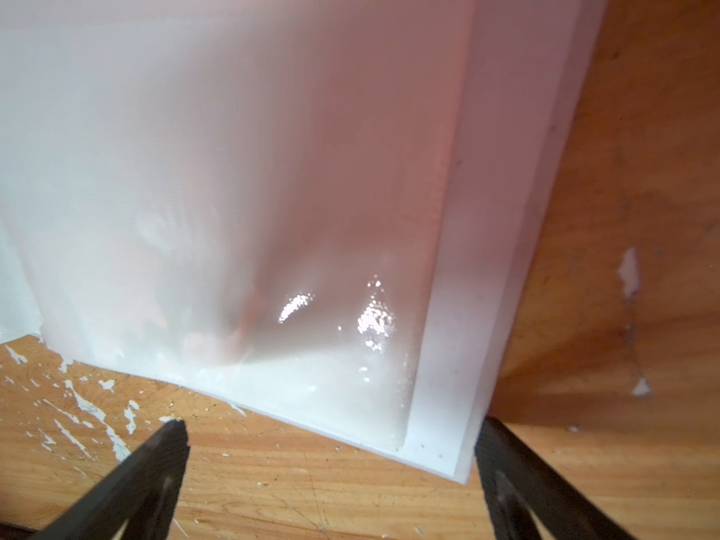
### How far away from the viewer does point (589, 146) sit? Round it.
3 inches.

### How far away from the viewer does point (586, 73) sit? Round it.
3 inches.

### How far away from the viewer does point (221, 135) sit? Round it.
3 inches.

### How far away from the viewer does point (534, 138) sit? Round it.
3 inches.

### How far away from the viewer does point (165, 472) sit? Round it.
3 inches.

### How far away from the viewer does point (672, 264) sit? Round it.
3 inches.

